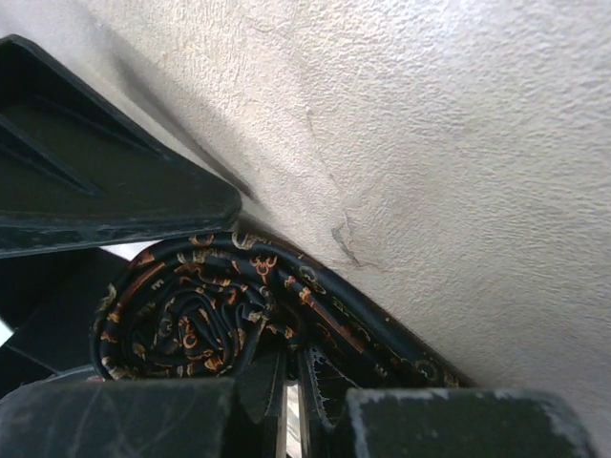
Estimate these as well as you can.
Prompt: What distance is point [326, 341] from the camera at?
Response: 12.0 cm

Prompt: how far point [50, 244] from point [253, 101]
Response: 6.2 cm

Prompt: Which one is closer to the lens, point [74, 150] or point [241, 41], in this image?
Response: Point [241, 41]

